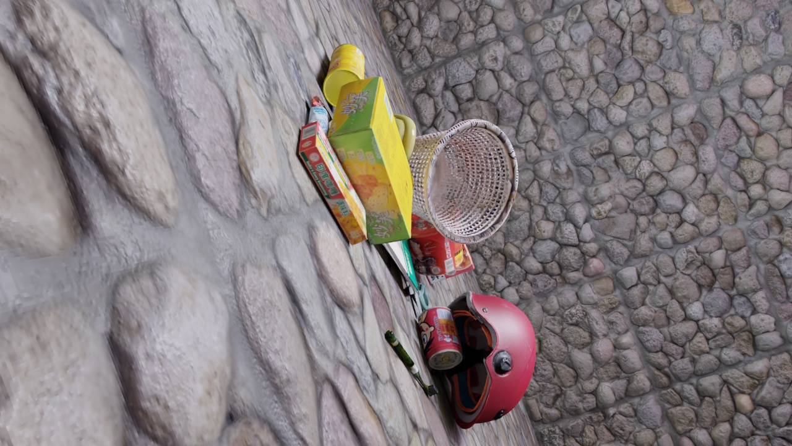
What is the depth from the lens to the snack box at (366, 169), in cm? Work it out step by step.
Edges: (347, 83), (398, 241)
True span across the line of sight ≈ 25.6 cm
Span in pixels = √((398 - 347)² + (241 - 83)²) = 166 px
Focal length ≈ 570 px
Distance from the camera = focal length · true span / span in pixels = 570 · 25.6 / 166 = 87.9 cm
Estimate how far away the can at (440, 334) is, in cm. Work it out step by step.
Edges: (430, 308), (448, 370)
True span across the line of sight ≈ 11.3 cm
Span in pixels = √((448 - 430)² + (370 - 308)²) = 65 px
Distance from the camera = focal length · true span / span in pixels = 570 · 11.3 / 65 = 99.1 cm
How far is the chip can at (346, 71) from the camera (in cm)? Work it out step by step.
Edges: (353, 44), (335, 106)
True span across the line of sight ≈ 11.9 cm
Span in pixels = √((353 - 335)² + (106 - 44)²) = 65 px
Distance from the camera = focal length · true span / span in pixels = 570 · 11.9 / 65 = 104.4 cm
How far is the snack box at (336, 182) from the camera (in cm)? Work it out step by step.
Edges: (302, 126), (363, 241)
True span across the line of sight ≈ 17.3 cm
Span in pixels = √((363 - 302)² + (241 - 126)²) = 130 px
Distance from the camera = focal length · true span / span in pixels = 570 · 17.3 / 130 = 75.9 cm
